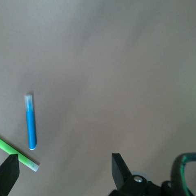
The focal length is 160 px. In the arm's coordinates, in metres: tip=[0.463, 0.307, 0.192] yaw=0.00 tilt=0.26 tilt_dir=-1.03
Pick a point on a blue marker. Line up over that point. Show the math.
Blue marker: at (30, 122)
Where the gripper would land: (57, 96)
Gap right in the image ≈ -0.061 m
Gap up in the image ≈ -0.051 m
Image right, in the arm's axes = (cos(yaw), sin(yaw)) = (cos(0.00), sin(0.00)) = (1.000, 0.000)
Image up, in the arm's axes = (-sin(yaw), cos(yaw)) = (0.000, 1.000)
Move = gap right × image right + gap up × image up = -0.061 × (1.000, 0.000) + (-0.051) × (0.000, 1.000) = (-0.061, -0.051) m
Goal = tip + move = (0.463, 0.307) + (-0.061, -0.051) = (0.402, 0.256) m
Length of the move = √((-0.061)² + (-0.051)²) = 0.080 m
Lined up before the move (within 0.02 m)? 0.080 ≥ 0.02, so no
